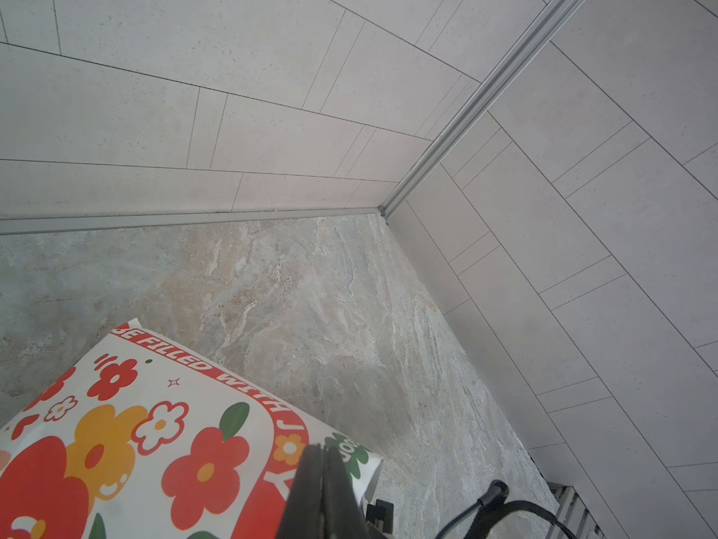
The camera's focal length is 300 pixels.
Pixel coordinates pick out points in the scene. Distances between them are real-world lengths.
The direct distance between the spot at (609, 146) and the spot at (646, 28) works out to 15.6 centimeters.
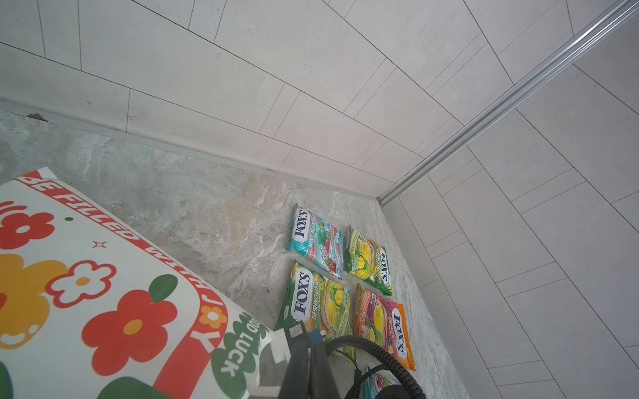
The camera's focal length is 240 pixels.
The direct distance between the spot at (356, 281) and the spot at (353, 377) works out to 19.8 centimeters.
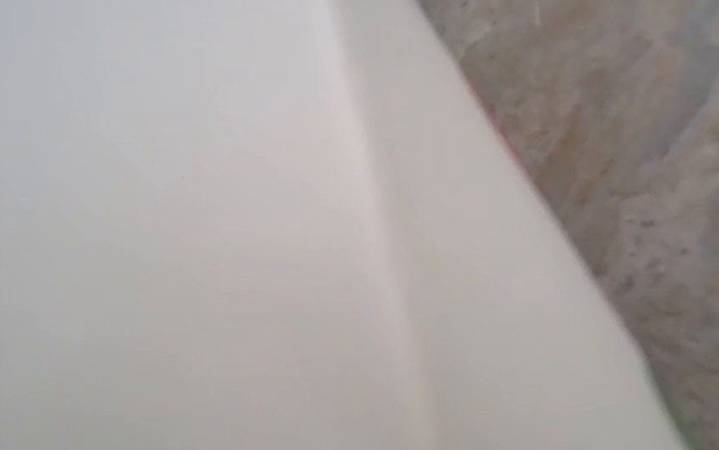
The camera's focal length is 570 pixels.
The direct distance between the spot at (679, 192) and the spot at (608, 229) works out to 1.2 centimeters.
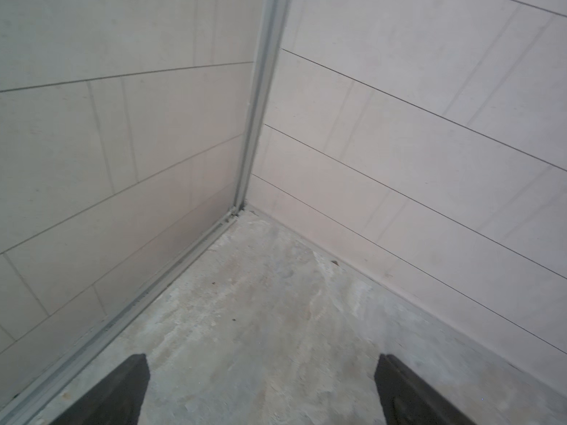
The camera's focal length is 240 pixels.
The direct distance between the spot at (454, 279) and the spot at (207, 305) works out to 49.8 centimeters.
